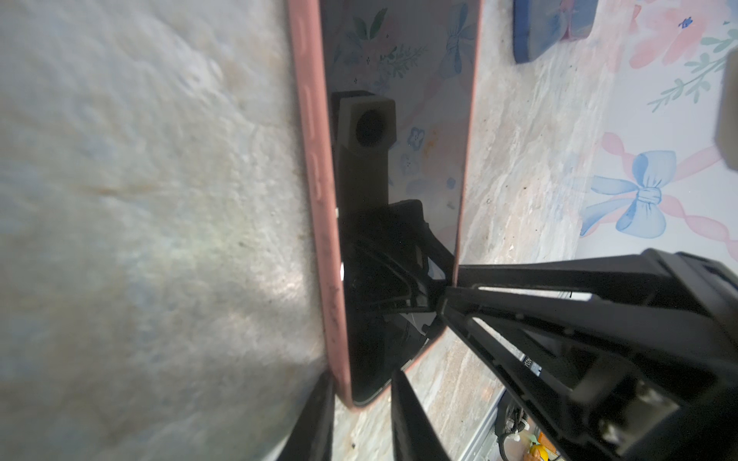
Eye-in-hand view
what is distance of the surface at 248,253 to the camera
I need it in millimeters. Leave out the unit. 67
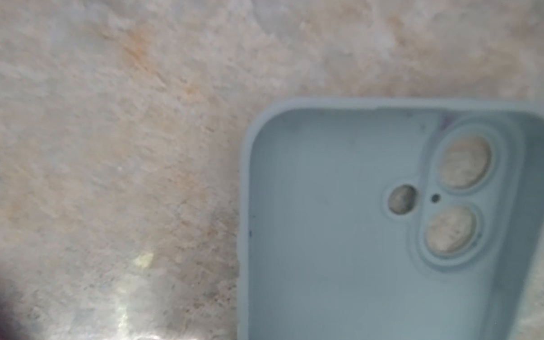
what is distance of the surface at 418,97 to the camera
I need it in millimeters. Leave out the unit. 83
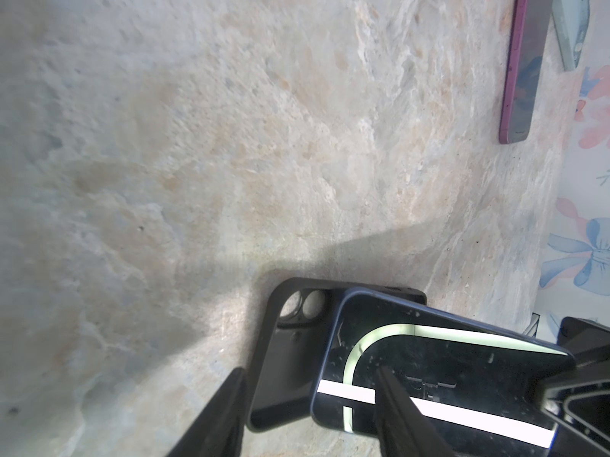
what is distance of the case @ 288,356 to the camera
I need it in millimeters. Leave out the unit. 135
